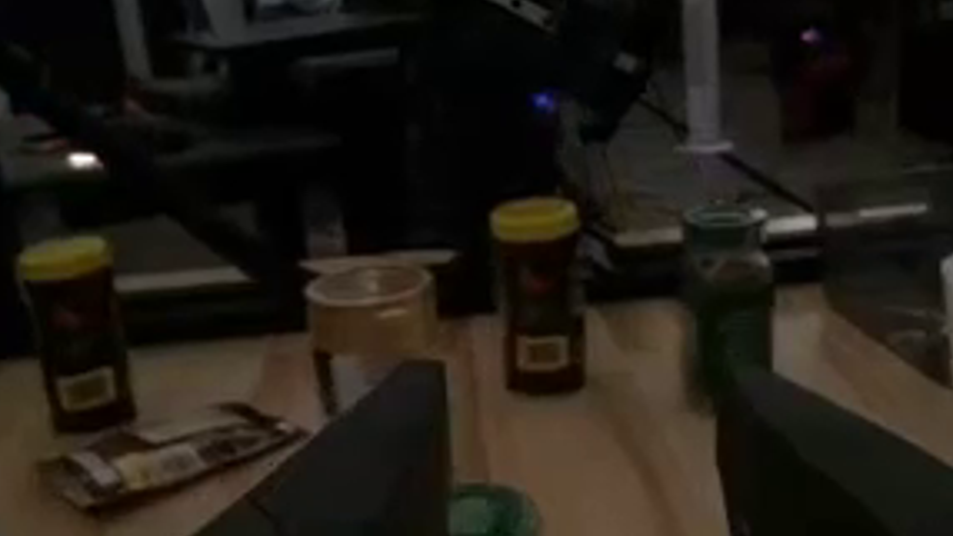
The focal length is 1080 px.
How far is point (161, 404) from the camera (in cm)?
62.3
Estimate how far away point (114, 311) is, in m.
0.605
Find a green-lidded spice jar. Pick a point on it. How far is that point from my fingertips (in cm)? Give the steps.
Where the fingertips would meet: pixel (596, 401), depth ≈ 10.9 cm
Green-lidded spice jar: pixel (728, 274), depth ≈ 58.1 cm
Forward = object depth − fingertip depth = 58.1 − 10.9 = 47.2 cm
Right of the fingertips ≈ 11.6 cm
Down from the fingertips ≈ 1.2 cm
Distance = √(forward² + right² + down²) = √(47.2² + 11.6² + 1.2²) = 48.6 cm
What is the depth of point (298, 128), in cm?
125.5
